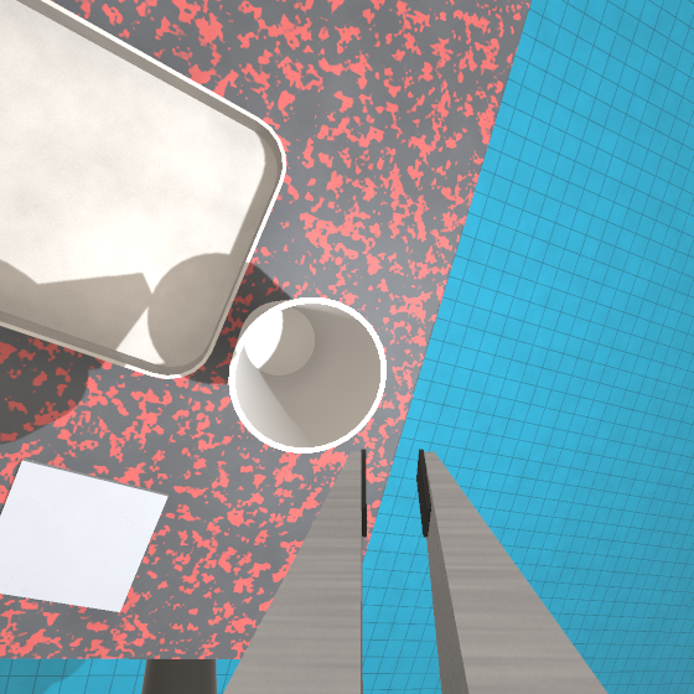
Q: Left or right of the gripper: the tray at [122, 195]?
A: I'd say left.
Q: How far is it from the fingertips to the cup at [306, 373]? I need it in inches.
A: About 8.0 inches.
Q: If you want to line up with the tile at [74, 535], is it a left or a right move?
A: Confirmed: left.
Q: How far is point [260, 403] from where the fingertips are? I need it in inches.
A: 6.1 inches in a straight line.
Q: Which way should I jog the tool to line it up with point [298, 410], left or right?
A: It's left for point [298, 410].
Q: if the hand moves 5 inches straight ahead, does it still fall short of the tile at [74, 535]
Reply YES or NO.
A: NO.
